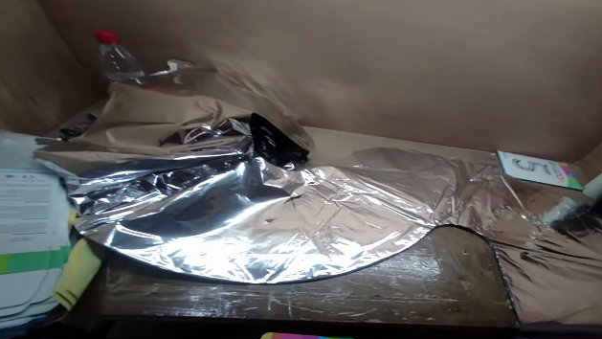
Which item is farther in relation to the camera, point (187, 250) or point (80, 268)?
point (187, 250)

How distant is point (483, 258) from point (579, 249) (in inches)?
8.21

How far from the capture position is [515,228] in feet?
1.588

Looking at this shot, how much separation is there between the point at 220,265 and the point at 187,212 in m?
0.116

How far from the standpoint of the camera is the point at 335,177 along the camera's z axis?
23.05 inches

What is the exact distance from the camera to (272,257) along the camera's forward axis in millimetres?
416

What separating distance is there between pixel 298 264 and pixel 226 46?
0.550 m

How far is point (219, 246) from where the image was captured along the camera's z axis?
43.0cm

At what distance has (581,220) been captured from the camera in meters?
0.511

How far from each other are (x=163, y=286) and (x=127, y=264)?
64mm

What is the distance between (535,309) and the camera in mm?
328

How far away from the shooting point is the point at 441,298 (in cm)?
35.1

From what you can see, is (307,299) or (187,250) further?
(187,250)

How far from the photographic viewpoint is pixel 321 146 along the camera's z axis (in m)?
0.707

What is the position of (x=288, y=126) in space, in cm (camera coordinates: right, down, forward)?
(-2.1, -11.9, 74.2)

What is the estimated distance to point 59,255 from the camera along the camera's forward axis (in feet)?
1.254

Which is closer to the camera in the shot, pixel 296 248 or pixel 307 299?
pixel 307 299

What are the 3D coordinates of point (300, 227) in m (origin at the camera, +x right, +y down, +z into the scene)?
(-0.003, 0.118, 0.469)

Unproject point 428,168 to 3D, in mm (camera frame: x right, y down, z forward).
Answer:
(275, -8, 640)

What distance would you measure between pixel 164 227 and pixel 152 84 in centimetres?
35.2

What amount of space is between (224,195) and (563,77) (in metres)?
0.737
